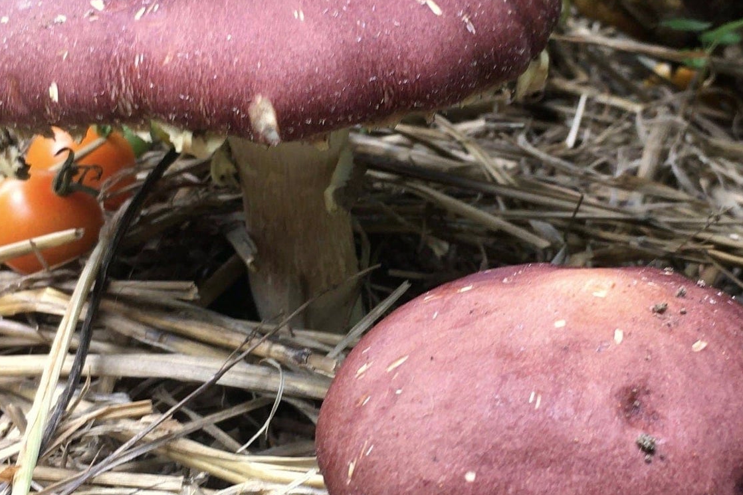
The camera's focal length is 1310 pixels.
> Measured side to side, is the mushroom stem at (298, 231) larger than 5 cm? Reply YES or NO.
NO
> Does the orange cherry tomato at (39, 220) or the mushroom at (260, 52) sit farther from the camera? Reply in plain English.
My answer is the orange cherry tomato.
